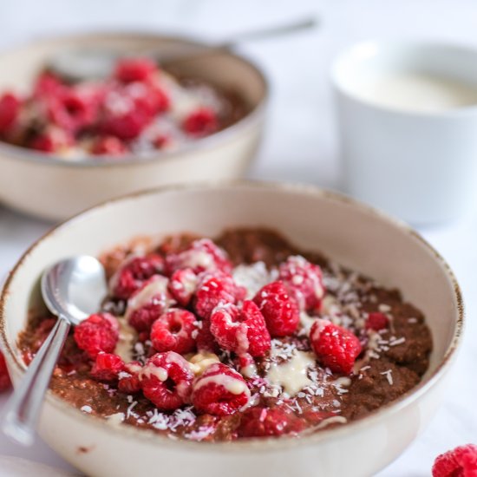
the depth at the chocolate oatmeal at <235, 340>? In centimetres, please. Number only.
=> 37.3
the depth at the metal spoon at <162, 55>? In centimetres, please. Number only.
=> 60.3
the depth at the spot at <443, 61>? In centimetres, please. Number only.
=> 52.4
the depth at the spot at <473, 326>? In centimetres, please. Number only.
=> 44.5
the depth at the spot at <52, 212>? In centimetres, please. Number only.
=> 48.9
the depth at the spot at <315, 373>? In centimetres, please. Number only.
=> 37.7
